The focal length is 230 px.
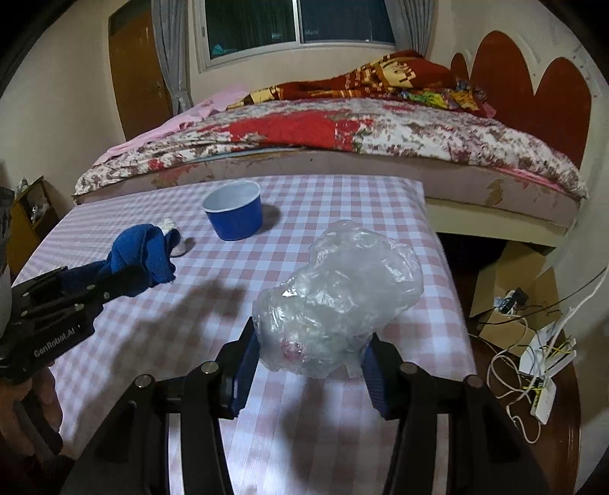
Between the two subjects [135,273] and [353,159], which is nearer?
[135,273]

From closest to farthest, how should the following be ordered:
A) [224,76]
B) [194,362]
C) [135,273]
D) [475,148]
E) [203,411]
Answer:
[203,411]
[135,273]
[194,362]
[475,148]
[224,76]

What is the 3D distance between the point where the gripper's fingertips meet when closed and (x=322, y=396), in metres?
0.07

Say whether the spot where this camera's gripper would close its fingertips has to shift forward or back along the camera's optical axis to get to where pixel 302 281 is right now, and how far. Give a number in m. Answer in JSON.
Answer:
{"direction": "back", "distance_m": 0.024}

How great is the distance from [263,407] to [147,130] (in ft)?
8.62

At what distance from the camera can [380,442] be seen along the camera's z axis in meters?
0.12

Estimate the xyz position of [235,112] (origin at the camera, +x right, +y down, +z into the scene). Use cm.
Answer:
(-29.0, -61.7, 78.5)

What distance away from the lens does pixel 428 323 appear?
18.0 centimetres

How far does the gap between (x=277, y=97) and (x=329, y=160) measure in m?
0.90

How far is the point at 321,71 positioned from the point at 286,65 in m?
0.28

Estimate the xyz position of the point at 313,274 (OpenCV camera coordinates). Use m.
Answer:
(0.003, 0.005, 0.103)

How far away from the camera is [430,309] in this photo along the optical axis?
7.47 inches

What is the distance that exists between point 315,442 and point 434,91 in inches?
52.57

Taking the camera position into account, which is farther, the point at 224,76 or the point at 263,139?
the point at 224,76

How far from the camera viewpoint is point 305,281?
10.4cm

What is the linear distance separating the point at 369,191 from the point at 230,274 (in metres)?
0.25

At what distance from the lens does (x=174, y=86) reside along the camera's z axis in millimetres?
1326

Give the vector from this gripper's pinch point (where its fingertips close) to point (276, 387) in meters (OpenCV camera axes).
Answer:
(-0.024, 0.058, 0.029)

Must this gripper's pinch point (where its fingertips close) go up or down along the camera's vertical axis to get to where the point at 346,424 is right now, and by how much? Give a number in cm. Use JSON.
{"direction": "down", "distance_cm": 7.5}

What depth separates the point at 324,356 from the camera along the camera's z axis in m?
0.09

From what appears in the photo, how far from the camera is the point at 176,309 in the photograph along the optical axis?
0.726 feet

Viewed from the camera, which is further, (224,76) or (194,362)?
(224,76)

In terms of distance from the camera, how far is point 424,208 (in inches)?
13.54

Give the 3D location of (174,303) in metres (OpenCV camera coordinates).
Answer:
(-0.146, 0.045, 0.228)

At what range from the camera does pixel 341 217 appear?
305 millimetres

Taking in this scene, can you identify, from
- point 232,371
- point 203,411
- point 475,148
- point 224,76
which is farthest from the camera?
point 224,76

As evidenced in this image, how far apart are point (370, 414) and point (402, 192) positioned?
32.3 centimetres
